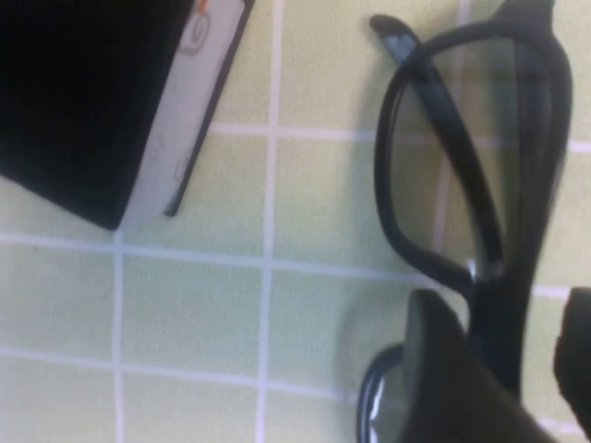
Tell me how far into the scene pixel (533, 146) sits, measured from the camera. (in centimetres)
15 cm

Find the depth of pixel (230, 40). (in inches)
6 in

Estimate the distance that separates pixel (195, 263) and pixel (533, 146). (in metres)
0.10 m

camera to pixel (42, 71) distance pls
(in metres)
0.13 m

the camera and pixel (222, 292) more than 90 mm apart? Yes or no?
yes

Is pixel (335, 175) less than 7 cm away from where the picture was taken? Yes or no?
no

